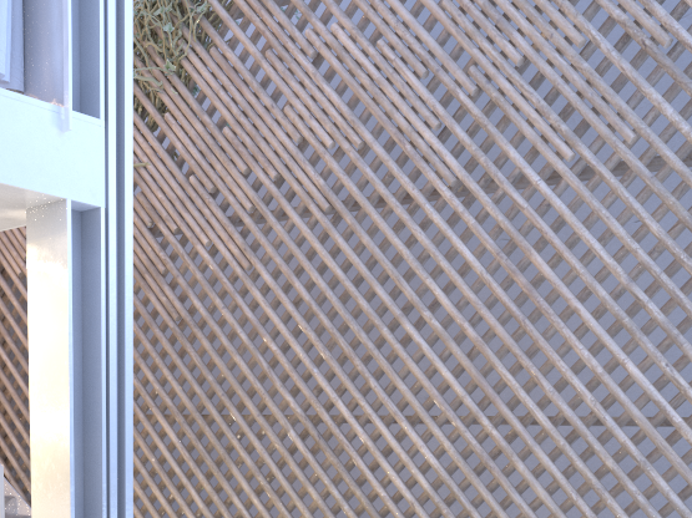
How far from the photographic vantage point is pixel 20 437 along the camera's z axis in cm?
522

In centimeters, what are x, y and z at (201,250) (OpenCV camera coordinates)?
(-58, -2, 444)

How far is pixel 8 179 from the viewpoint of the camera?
2.10 metres

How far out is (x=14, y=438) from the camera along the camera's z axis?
5.01m

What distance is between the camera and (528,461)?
4.80 meters

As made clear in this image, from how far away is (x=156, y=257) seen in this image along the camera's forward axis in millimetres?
4592

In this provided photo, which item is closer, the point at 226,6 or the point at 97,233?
the point at 97,233

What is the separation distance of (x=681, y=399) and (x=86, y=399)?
74.8 inches

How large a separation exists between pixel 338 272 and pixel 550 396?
0.98 meters

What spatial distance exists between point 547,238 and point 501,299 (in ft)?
0.77

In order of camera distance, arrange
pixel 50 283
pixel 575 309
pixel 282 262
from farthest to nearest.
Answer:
pixel 282 262
pixel 575 309
pixel 50 283

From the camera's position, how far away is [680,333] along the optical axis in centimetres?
325

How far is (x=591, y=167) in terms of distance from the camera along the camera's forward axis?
11.5 feet

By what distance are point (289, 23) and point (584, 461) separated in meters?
1.99

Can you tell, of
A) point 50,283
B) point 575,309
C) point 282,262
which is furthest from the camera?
point 282,262

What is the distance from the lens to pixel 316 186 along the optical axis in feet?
13.7

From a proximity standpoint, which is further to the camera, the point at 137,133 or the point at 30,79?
the point at 137,133

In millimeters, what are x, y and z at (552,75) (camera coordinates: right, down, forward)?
(648, -529, 3656)

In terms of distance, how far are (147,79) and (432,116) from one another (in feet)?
4.42

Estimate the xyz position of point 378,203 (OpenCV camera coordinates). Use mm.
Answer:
(118, -180, 4103)

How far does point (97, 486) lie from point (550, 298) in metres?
1.88

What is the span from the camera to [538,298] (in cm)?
353

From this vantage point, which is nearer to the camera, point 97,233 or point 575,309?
point 97,233
